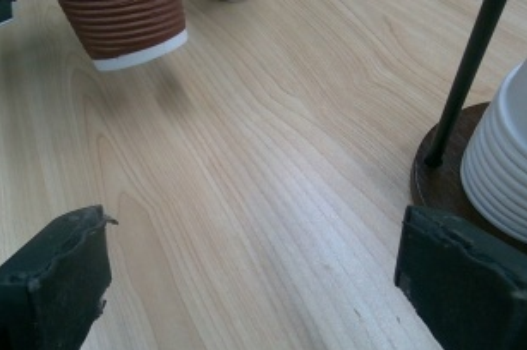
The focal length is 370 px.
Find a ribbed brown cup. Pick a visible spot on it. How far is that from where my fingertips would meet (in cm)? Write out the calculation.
Where the fingertips would meet: at (251, 227), depth ≈ 11.2 cm
Ribbed brown cup: at (121, 26), depth ≈ 20.3 cm
Ahead = object depth - fingertip depth = 20.3 - 11.2 = 9.1 cm
Right of the fingertips ≈ -6.4 cm
Down from the fingertips ≈ -10.5 cm
Straight-line distance = sqrt(ahead^2 + right^2 + down^2) = sqrt(9.1^2 + (-6.4)^2 + (-10.5)^2) = 15.3 cm
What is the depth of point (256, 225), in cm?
20.4
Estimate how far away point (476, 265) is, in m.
0.069
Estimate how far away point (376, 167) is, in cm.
20.9
